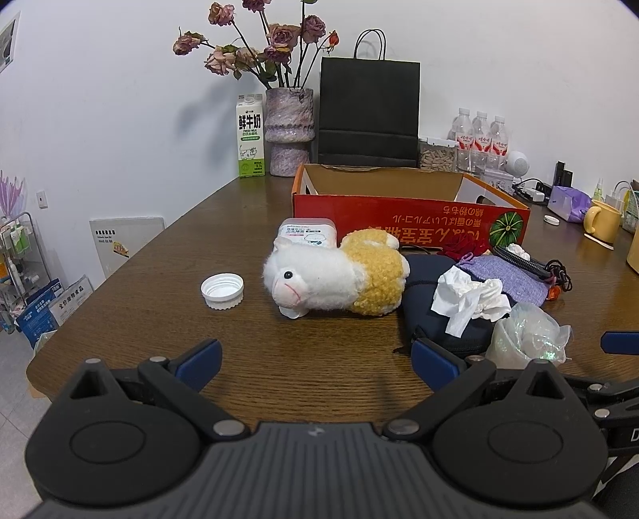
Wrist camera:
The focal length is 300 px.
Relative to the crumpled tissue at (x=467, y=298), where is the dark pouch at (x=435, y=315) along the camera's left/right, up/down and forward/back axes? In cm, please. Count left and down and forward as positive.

[+1.0, +1.7, +3.2]

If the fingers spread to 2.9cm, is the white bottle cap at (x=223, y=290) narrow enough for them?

No.

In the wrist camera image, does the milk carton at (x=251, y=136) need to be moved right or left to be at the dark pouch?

right

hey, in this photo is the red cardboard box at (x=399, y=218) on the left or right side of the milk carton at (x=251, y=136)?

right

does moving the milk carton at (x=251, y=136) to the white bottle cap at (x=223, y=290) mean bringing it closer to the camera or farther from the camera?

closer

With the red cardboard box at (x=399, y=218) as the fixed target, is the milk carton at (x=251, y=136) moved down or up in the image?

down

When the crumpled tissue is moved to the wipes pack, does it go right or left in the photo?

left

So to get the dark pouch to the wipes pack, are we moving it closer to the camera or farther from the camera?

farther

